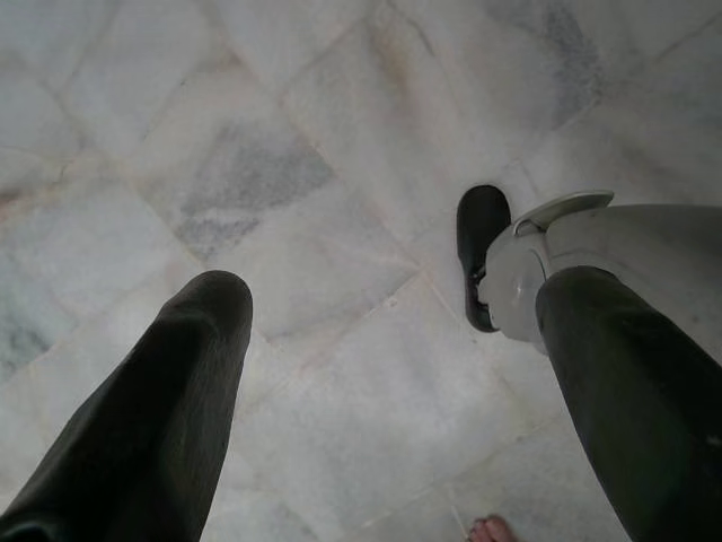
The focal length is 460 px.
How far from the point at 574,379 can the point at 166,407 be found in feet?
0.232

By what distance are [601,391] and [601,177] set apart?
22.89 inches

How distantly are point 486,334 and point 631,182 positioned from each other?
26.4 cm

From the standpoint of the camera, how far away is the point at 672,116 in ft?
1.815

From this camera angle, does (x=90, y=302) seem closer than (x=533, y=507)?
No

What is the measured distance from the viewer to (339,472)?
0.669 metres

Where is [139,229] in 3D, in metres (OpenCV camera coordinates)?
(-0.324, -0.063, 0.670)

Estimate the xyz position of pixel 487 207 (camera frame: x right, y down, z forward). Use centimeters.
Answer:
(15.8, -8.2, 57.9)

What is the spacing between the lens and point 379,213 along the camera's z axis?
620 millimetres

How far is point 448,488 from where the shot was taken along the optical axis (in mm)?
648

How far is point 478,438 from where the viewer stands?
0.635 meters

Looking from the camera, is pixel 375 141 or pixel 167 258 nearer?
pixel 375 141

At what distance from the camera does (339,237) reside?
2.071 feet

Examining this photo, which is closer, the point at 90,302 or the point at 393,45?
the point at 393,45

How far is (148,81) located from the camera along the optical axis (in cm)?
64.3

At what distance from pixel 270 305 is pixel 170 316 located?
58.9 centimetres

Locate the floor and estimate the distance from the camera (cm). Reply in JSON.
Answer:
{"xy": [282, 134], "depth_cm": 62.4}

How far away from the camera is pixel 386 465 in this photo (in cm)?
65.8
